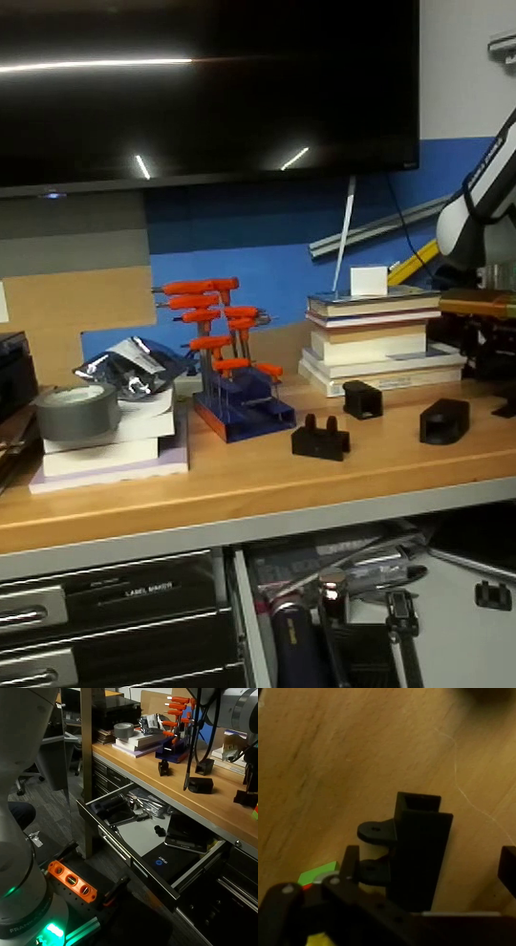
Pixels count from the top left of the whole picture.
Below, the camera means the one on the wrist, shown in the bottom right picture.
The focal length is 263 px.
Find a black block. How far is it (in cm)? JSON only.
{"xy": [421, 849], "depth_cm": 16.3}
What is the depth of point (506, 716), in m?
0.17
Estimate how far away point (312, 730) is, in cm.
16.7
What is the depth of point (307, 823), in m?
0.19
